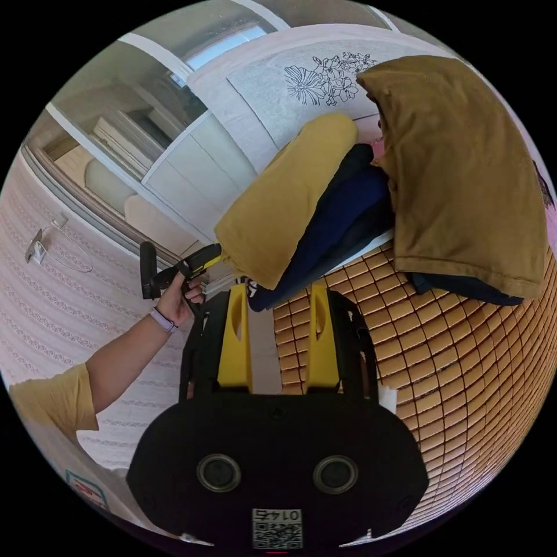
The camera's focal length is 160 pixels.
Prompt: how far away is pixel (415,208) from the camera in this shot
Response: From the lens, pixel (415,208) is about 11.3 centimetres away.

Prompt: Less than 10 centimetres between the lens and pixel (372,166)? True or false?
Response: false

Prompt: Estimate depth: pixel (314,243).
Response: Pixel (314,243) has a depth from the camera of 19.9 centimetres.

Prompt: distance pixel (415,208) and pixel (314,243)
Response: Going straight from pixel (415,208) to pixel (314,243) covers 12.4 centimetres.

